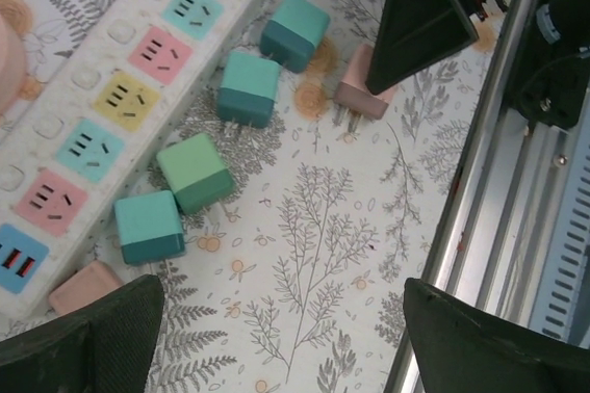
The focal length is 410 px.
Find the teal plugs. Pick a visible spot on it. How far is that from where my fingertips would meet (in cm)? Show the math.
Where the fingertips would meet: at (281, 285), depth ~ 14.9 cm
Teal plugs: at (250, 87), depth ~ 29.7 cm
Ahead = object depth - fingertip depth = 29.7 - 14.9 = 14.8 cm
Right of the fingertips ~ -2.2 cm
Down from the fingertips ~ -12.5 cm
Distance = sqrt(ahead**2 + right**2 + down**2) = sqrt(14.8**2 + (-2.2)**2 + (-12.5)**2) = 19.5 cm
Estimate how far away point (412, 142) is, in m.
0.34
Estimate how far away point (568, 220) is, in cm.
35.5
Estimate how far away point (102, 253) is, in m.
0.29
